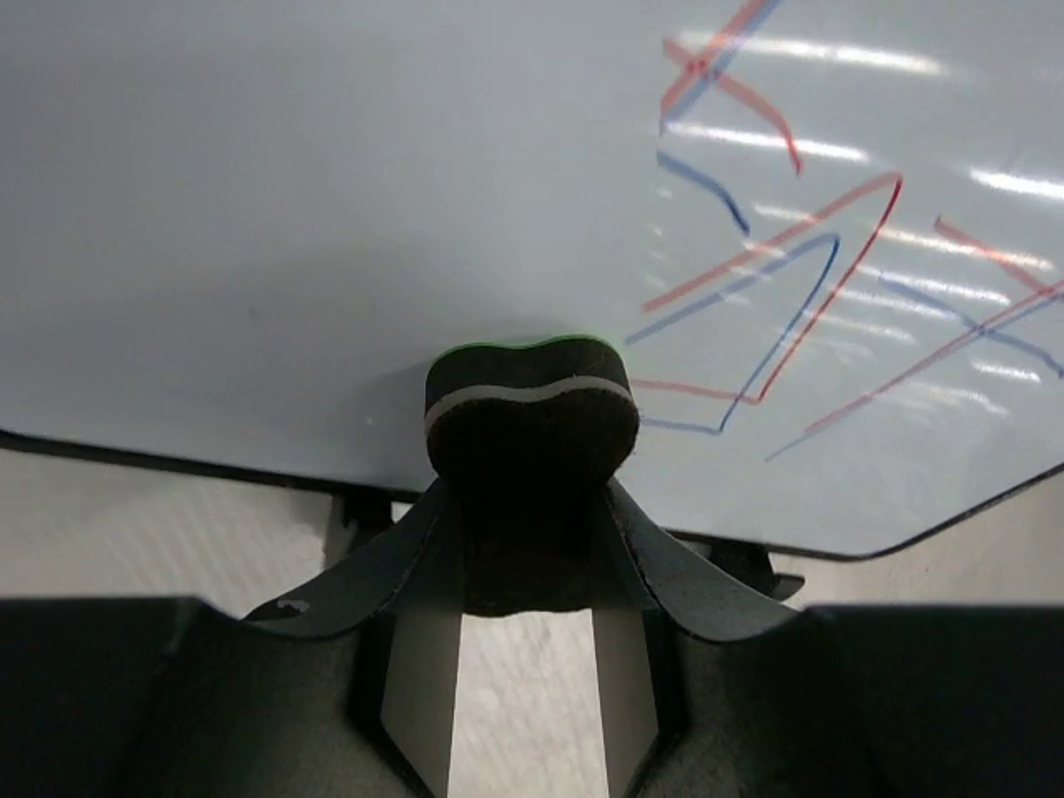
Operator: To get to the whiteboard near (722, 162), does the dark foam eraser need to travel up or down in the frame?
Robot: up
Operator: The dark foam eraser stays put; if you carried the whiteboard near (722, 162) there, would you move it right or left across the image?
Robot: left
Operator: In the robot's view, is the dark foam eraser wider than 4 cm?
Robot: No
